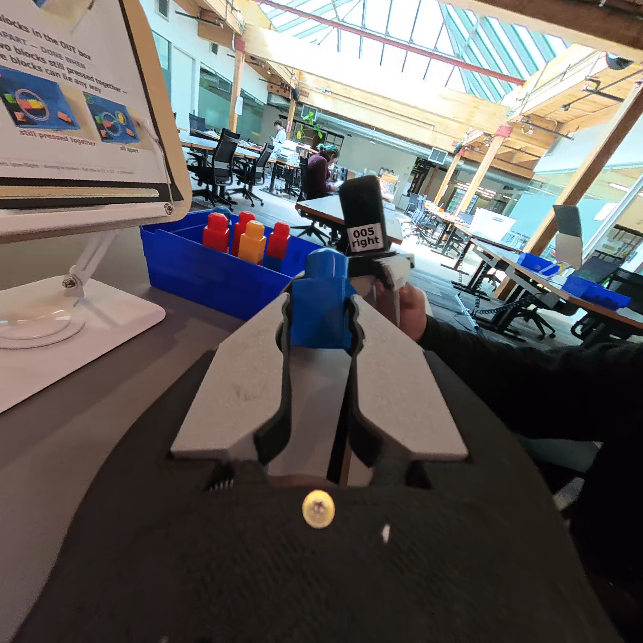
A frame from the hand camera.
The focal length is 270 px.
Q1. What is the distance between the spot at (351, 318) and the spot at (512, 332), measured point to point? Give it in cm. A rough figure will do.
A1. I get 359 centimeters.

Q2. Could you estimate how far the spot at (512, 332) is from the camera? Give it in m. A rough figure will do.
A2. That's 3.02 meters.

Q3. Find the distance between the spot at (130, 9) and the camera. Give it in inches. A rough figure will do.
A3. 11 inches.

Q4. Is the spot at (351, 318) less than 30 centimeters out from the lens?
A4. yes

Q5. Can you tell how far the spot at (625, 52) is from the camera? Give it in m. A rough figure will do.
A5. Somewhere near 2.89 meters.

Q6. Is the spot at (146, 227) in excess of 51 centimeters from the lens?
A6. no

